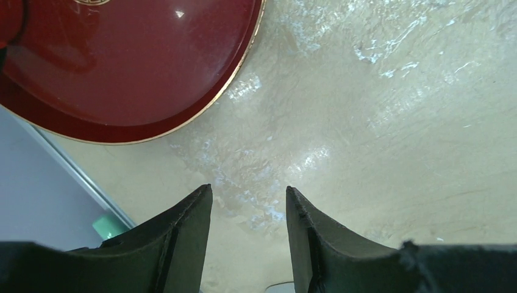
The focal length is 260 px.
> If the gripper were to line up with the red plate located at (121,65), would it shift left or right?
Left.
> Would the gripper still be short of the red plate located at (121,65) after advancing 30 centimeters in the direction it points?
No.
